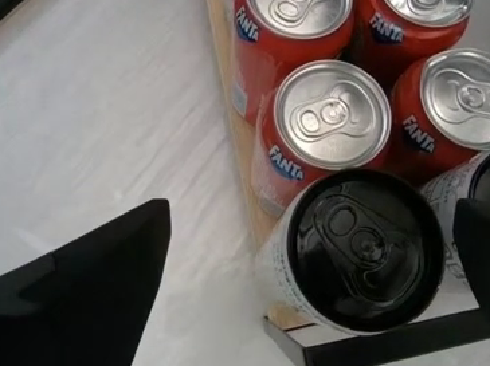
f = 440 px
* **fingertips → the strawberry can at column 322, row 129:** 89mm
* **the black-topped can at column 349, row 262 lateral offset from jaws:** right 17mm
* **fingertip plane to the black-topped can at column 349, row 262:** 26mm
